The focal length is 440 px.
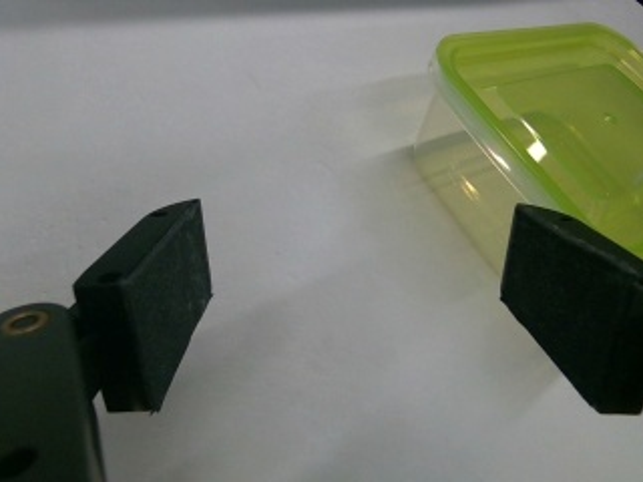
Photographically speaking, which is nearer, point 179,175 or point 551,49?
point 179,175

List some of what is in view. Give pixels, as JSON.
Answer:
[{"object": "container", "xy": [595, 129]}]

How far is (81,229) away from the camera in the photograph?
0.442ft

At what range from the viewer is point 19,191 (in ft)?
0.443

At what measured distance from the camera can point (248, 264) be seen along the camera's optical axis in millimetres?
146

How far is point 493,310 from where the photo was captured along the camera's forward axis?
16.9cm

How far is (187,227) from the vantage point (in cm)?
9.3

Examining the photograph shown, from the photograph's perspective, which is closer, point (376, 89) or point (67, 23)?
point (67, 23)

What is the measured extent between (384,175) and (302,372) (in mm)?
96

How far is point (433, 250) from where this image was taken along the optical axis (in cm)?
17.6

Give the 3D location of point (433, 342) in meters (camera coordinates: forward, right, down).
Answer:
(0.152, 0.039, 0.036)

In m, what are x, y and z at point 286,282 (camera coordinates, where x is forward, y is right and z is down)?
(0.147, -0.012, 0.014)

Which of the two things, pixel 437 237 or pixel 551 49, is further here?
pixel 551 49

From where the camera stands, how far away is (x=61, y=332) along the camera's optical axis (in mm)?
67

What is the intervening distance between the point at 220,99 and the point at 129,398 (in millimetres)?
140

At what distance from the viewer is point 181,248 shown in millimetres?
90

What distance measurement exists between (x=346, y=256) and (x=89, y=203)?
0.088m

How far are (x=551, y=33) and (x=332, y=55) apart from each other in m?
0.106
